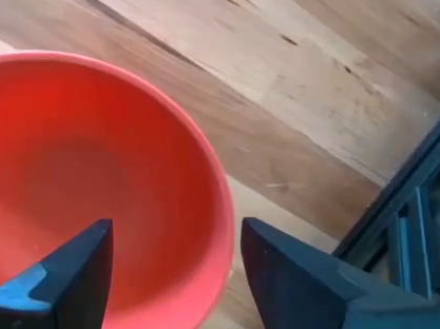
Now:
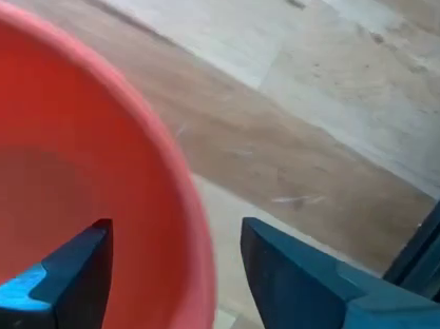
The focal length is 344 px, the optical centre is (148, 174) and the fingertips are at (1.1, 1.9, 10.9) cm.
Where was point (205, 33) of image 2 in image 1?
[224, 61]
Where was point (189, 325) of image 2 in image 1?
[206, 280]
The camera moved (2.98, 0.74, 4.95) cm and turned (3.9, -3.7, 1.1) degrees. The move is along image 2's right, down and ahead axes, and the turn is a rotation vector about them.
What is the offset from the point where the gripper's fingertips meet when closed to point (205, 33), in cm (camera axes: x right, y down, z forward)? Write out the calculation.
Same point in image 1: (224, 61)
Lens distortion: small
Without the rotation = (224, 61) rotated by (-3.9, 3.7, -1.1) degrees = (244, 83)
Disparity in y = 83 - 33 = 50 px
Pixels from centre = 83 - 174 = -91 px
Depth = (focal length × move down - pixels from centre × move ahead) / disparity = (344 × 0.74 - (-91) × 4.95) / 50 = (254.56 - (-450.45)) / 50 = 705.01 / 50 = 14.1 cm
Right of the camera = (x - centre x) × depth / focal length = (205 - 148) × 14.1 / 344 = 2.3 cm
Down from the camera = (y - centre y) × depth / focal length = (33 - 174) × 14.1 / 344 = -5.8 cm
Offset = (right, down, depth) - fingertips = (2.3, -5.8, 14.1) - (1.1, 1.9, 10.9) = (1.2, -7.7, 3.2) cm
Is that point where the fingertips would close? no
